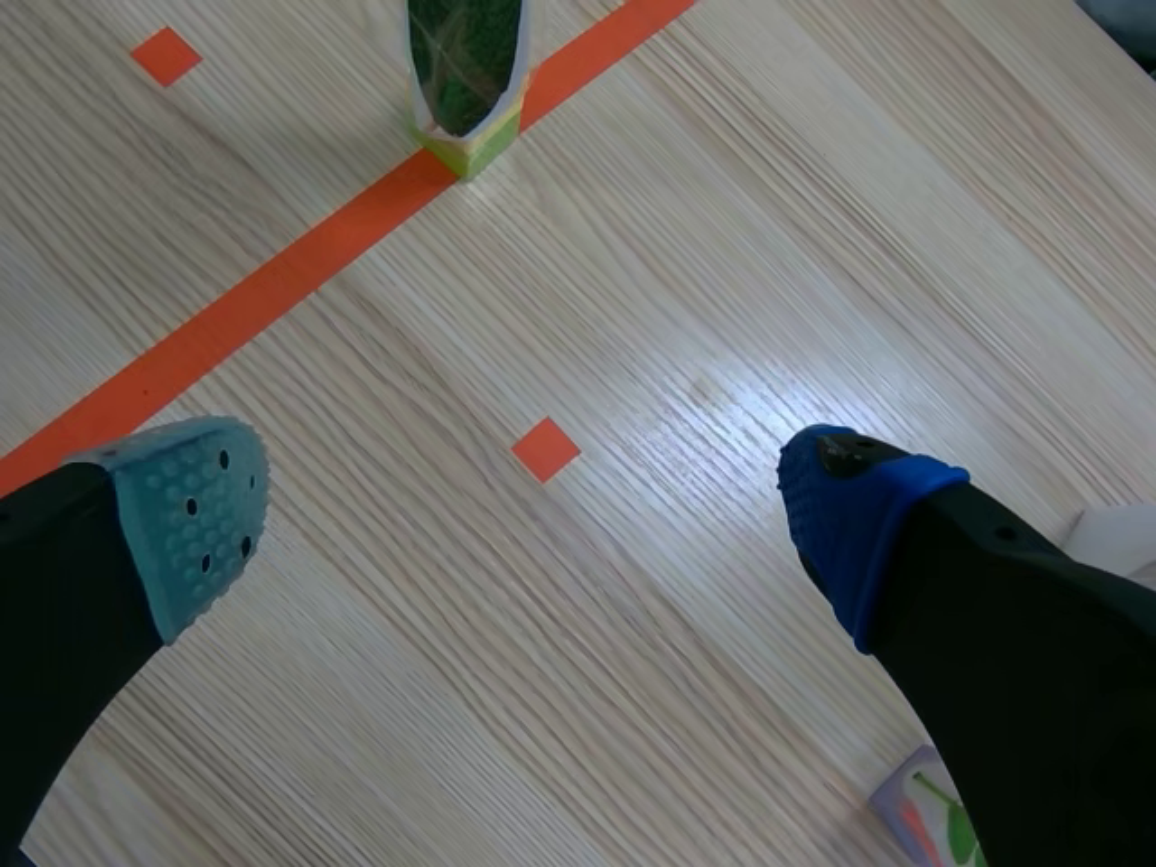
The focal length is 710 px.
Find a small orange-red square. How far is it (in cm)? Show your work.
Location: (544, 450)
Edge pixels: (526, 467), (564, 433)
Size in pixels = sqrt((564 - 526)^2 + (467 - 433)^2) = 51 px
Real size ≈ 2.0 cm
Depth = focal length * real size / size in pixels = 710 * 2.0 / 51 = 27.8 cm
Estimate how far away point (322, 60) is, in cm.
29.0
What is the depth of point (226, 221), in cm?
26.9
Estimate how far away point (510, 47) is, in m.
0.225
